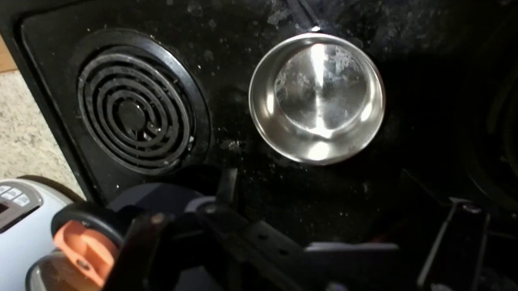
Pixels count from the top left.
* **the small silver bowl at (x=317, y=96) width across:** 11.1 centimetres.
* **distance from the white rice cooker at (x=28, y=238) to the small silver bowl at (x=317, y=96):** 46.9 centimetres.
